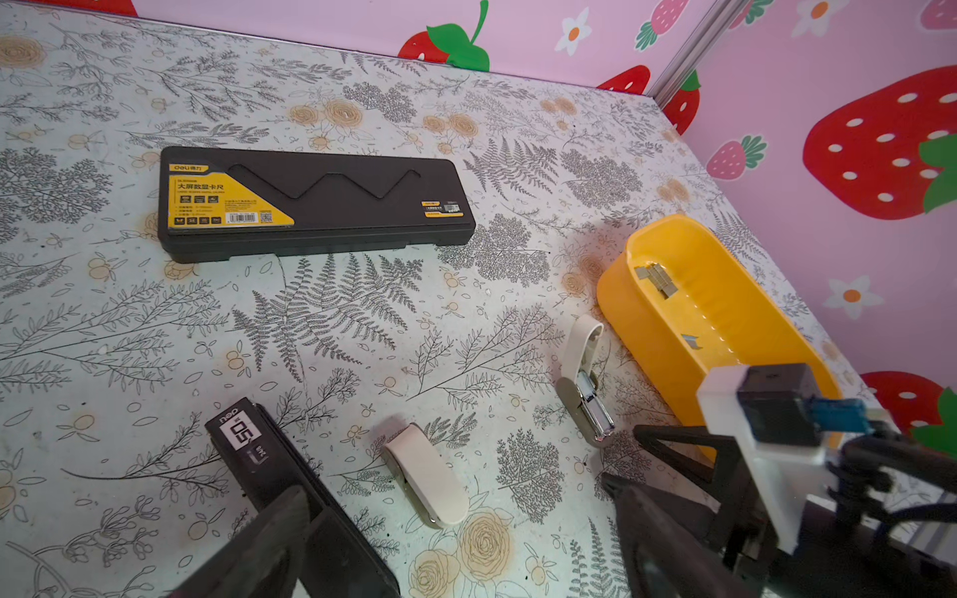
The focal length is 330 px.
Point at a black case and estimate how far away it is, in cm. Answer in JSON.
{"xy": [354, 200], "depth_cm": 29.6}
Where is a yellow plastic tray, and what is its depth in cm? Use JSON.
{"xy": [719, 308], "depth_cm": 39.6}
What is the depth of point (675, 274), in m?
0.419
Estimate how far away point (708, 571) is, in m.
0.063
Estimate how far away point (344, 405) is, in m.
0.246
